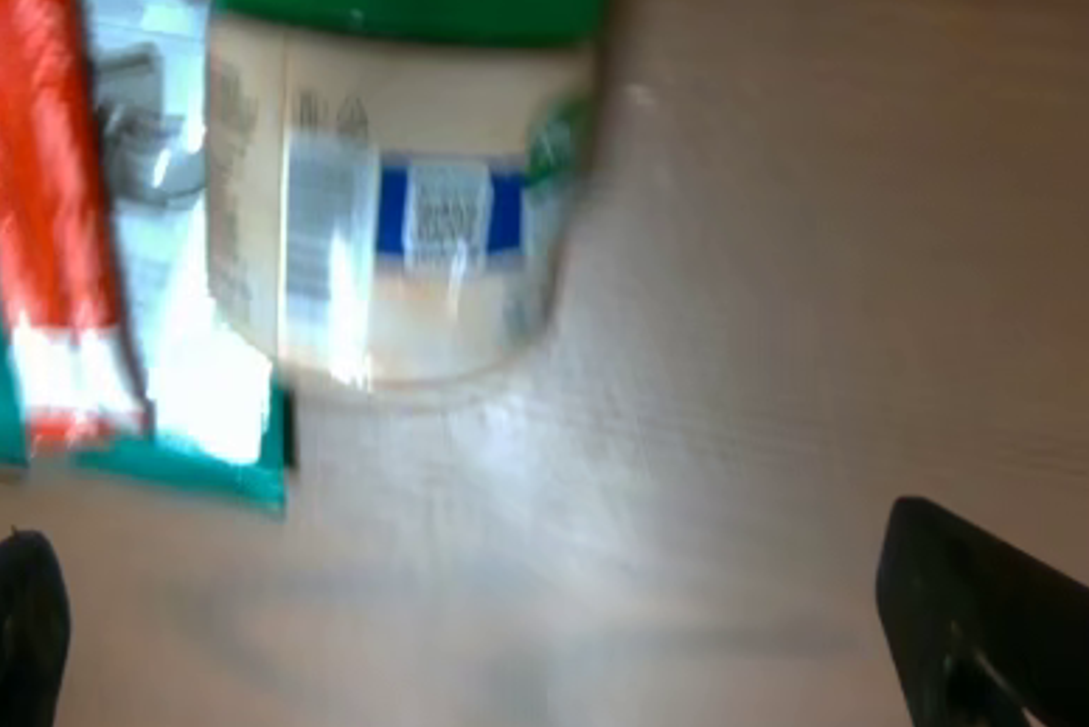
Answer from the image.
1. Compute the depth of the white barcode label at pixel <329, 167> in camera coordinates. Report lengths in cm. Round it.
~13cm.
